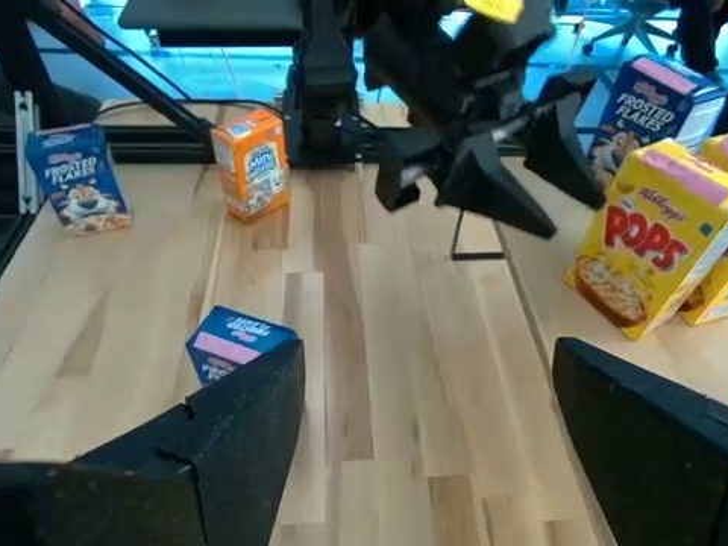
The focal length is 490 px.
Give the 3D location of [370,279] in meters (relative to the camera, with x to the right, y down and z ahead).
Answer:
(0.009, 0.008, 0.585)

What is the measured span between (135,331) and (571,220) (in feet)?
1.480

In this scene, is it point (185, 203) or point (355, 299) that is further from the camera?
point (185, 203)

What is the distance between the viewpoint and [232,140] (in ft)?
1.831

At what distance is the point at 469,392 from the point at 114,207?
0.470 m

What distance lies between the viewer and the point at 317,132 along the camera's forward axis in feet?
2.345

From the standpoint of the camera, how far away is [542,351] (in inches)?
13.79

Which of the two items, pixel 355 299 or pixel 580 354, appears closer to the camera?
pixel 580 354

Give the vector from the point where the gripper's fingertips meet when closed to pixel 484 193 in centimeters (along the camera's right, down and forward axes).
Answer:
(6.1, -6.9, 20.1)

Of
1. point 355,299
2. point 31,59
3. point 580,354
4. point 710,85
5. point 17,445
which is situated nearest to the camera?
point 580,354

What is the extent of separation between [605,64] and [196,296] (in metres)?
3.436

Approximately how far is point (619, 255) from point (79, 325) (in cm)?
51.9

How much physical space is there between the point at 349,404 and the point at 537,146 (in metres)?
0.287

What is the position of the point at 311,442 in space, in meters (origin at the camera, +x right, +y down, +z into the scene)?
(-0.047, 0.153, 0.446)

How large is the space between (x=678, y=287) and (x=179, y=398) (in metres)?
0.428

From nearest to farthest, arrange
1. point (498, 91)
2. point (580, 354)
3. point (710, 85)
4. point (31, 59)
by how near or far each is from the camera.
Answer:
point (580, 354) → point (498, 91) → point (710, 85) → point (31, 59)

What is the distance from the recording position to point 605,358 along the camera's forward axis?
0.293ft

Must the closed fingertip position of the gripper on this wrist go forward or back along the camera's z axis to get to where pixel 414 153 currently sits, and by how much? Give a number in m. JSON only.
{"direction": "forward", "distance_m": 0.175}

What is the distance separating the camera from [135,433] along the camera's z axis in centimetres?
6.7

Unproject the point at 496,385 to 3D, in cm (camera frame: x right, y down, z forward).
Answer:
(13.5, 11.4, 49.0)

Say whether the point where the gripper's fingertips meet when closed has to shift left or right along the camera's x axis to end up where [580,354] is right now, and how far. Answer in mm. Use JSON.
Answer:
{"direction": "right", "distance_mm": 26}

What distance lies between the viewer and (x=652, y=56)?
1.310 feet

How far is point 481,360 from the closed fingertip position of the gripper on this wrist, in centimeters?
42.4

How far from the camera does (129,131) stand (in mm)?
747

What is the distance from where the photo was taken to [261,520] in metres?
0.082

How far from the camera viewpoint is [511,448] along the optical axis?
445 mm
